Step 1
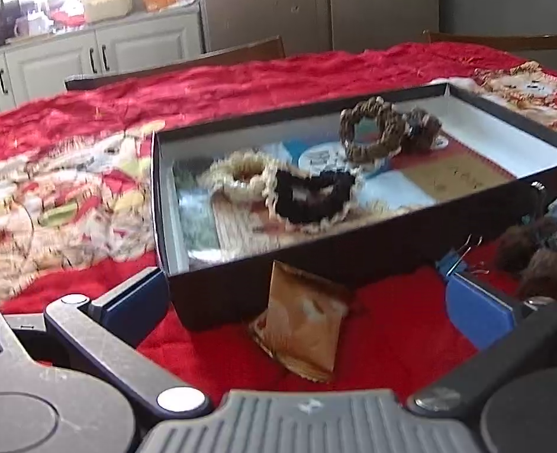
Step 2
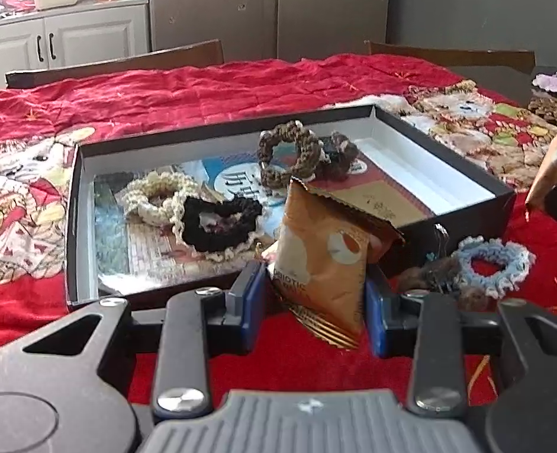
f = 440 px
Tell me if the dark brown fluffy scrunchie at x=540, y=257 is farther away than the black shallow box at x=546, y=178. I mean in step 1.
No
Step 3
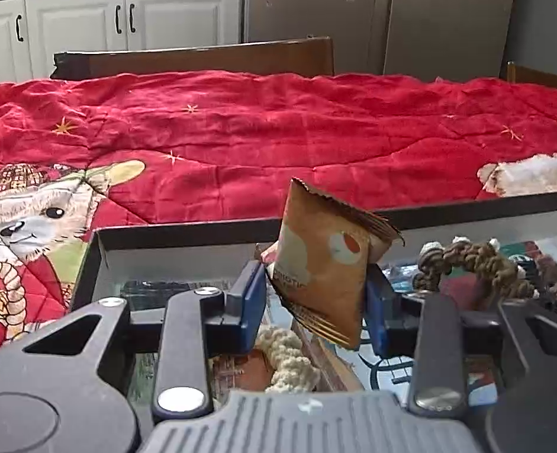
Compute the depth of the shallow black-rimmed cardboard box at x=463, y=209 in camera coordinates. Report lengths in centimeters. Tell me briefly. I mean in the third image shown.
Approximately 25.5 cm.
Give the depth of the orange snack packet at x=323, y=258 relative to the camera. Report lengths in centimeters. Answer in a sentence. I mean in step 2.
The depth is 14.2 cm.
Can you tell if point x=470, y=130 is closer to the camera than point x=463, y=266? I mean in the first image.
No
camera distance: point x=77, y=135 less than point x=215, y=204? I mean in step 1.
No
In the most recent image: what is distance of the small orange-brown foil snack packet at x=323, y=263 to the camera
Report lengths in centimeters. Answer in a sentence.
I'd estimate 14.3 cm.
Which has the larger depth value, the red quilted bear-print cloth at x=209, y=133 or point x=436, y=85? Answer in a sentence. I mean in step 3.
Point x=436, y=85 is the farther one.
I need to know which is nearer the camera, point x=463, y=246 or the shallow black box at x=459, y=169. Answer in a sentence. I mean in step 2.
Point x=463, y=246 is nearer the lens.
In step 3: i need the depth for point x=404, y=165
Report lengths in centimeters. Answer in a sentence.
It's about 35.8 cm away.
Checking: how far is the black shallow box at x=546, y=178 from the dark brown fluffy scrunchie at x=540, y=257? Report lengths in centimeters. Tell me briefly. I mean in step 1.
8.1 cm or so.
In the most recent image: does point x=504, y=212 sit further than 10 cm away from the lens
Yes
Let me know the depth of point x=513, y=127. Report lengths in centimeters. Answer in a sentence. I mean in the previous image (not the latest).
It's about 51.8 cm away.
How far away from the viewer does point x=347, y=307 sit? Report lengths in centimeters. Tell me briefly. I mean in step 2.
13.8 cm, roughly.
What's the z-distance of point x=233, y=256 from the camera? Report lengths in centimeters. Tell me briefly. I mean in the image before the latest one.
30.2 cm, roughly.
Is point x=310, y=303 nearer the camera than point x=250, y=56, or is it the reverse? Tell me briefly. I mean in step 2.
Point x=310, y=303.
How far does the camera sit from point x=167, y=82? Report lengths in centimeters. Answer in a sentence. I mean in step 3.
I'd estimate 48.6 cm.
